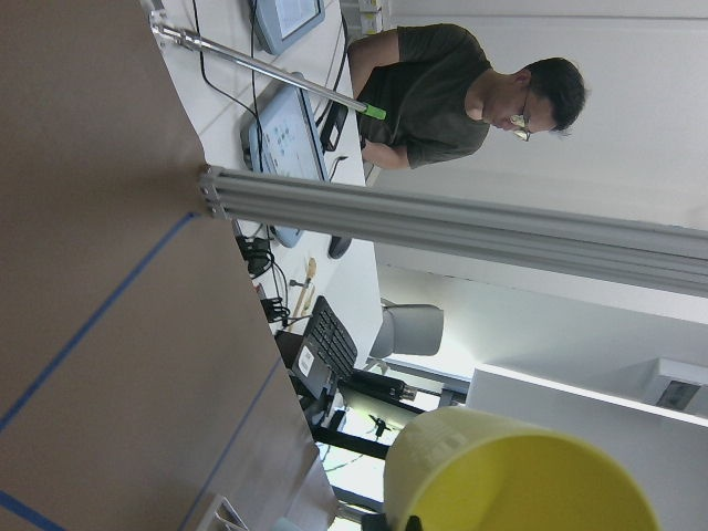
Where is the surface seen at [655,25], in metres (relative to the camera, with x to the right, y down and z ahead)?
(1.199, -0.967, 2.037)

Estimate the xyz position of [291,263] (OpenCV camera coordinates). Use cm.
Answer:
(-14.1, -1.0, 115.3)

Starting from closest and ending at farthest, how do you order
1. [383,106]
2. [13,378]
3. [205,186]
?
1. [13,378]
2. [205,186]
3. [383,106]

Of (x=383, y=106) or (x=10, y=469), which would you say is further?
(x=383, y=106)

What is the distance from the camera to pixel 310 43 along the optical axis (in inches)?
41.59

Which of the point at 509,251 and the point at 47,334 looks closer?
the point at 47,334

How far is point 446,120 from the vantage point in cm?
161.6

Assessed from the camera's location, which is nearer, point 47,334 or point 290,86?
point 47,334

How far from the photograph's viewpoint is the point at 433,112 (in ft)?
5.27

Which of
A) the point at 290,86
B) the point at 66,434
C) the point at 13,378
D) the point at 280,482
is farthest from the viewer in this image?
the point at 280,482

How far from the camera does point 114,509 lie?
23.85 inches

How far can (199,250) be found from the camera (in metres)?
0.67

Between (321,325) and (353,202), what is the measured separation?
81.0 centimetres

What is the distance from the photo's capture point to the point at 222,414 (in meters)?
0.80

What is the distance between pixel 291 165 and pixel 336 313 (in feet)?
1.92

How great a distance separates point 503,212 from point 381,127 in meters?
1.24

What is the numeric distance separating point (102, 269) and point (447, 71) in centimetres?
126.8

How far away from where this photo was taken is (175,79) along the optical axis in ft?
2.34

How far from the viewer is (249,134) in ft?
2.84

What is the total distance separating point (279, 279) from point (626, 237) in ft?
2.50

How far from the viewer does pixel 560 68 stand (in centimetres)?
140.7

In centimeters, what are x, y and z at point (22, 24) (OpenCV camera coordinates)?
(-26.2, -19.2, 40.3)

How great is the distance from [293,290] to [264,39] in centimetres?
54.6
